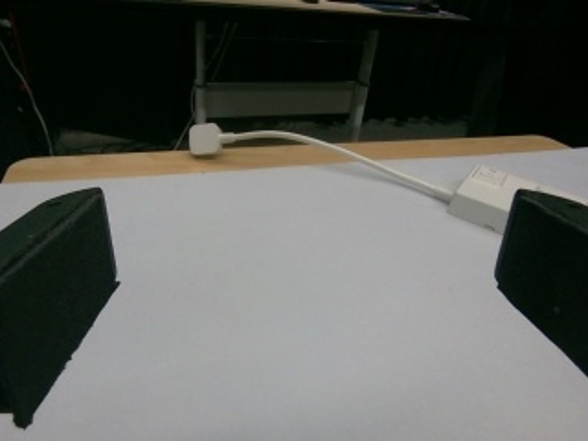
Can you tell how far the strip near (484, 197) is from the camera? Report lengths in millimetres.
It's about 385 mm away.
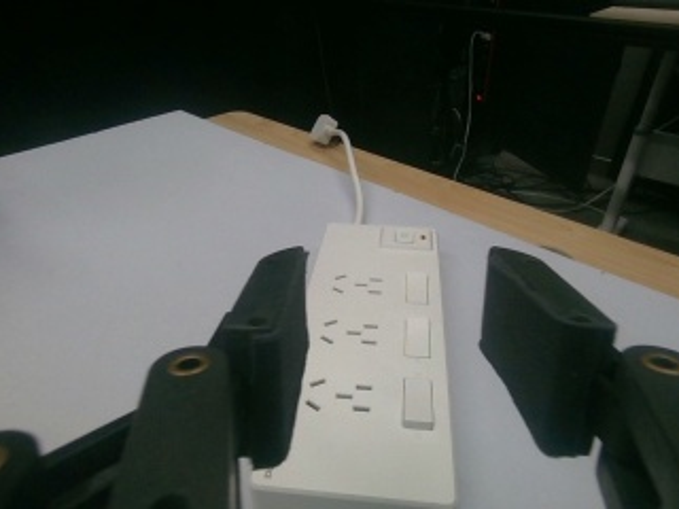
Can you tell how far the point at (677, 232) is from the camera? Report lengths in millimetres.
It's about 1634 mm away.
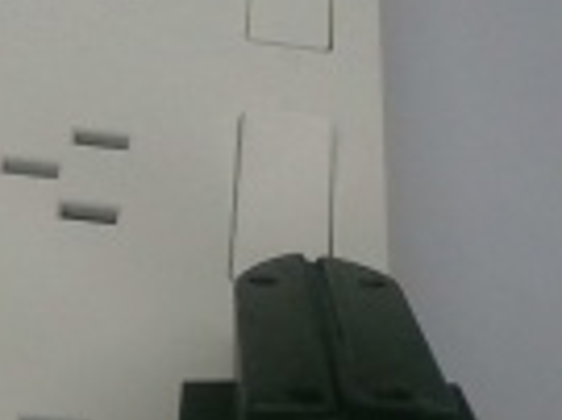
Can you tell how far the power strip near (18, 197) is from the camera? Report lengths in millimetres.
It's about 122 mm away.
